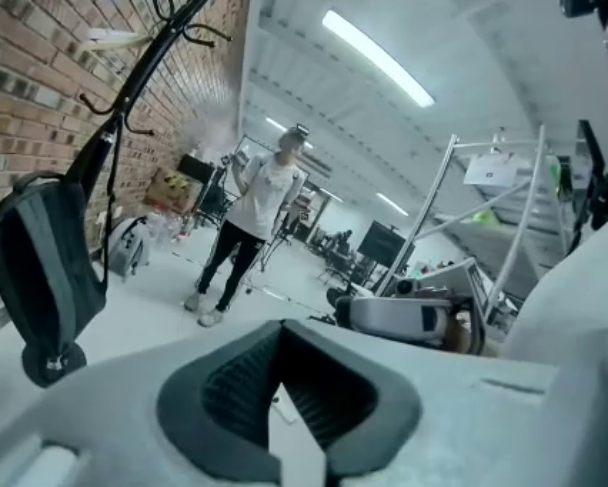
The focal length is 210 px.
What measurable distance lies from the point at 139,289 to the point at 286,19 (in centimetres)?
303.5

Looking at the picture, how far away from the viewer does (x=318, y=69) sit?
236.5cm

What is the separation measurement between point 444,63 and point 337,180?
2907 millimetres

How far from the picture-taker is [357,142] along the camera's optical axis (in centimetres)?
390.8

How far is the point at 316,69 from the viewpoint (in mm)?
2389

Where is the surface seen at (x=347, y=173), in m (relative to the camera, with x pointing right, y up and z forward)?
(0.898, 1.403, 4.195)

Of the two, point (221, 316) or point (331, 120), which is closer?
point (221, 316)

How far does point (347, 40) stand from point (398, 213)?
373.0 centimetres

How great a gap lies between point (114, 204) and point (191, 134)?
4.197 feet

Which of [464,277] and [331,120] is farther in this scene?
[331,120]

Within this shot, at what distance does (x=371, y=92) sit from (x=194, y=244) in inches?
122.65

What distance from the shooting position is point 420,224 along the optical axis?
1221 millimetres

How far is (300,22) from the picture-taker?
1.634 metres

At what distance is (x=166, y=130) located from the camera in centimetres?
136.8

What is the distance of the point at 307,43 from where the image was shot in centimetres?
190.3

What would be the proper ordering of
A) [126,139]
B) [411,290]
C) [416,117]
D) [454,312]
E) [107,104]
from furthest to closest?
[416,117] > [126,139] > [107,104] > [411,290] > [454,312]

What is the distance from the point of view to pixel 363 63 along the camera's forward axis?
1.930 m

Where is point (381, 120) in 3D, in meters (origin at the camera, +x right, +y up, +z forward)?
(1.209, 1.817, 2.873)

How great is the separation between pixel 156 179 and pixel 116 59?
1312 millimetres

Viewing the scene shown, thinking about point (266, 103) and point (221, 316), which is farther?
point (266, 103)

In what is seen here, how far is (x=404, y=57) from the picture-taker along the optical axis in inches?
62.17

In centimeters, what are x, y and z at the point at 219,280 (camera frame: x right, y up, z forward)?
(-91.5, -41.8, 223.2)

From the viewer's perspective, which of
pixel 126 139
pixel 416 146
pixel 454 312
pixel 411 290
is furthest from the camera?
pixel 416 146
